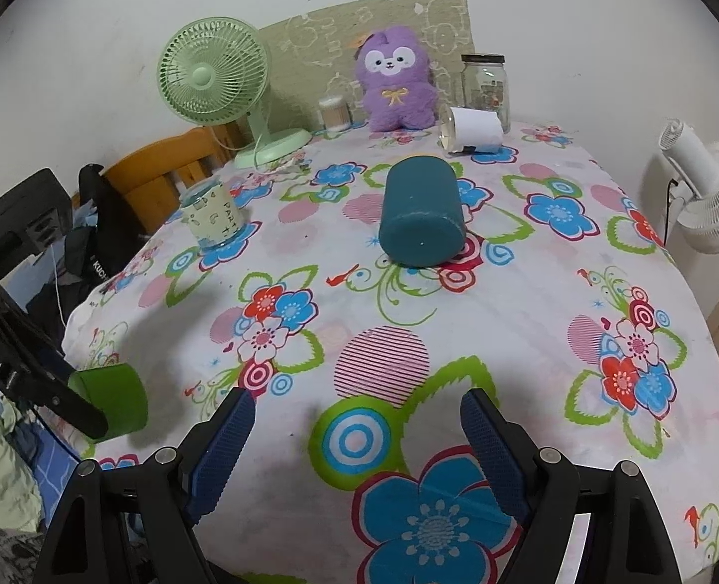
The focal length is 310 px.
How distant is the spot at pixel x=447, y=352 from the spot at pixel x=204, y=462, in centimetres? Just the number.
14.8
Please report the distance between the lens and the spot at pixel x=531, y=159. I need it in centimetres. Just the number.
34.7
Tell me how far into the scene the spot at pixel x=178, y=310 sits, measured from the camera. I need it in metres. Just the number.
0.271
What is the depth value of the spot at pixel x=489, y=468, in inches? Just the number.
3.2
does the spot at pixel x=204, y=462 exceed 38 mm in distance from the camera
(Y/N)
Y
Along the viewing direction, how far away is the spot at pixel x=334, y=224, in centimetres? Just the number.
30.9
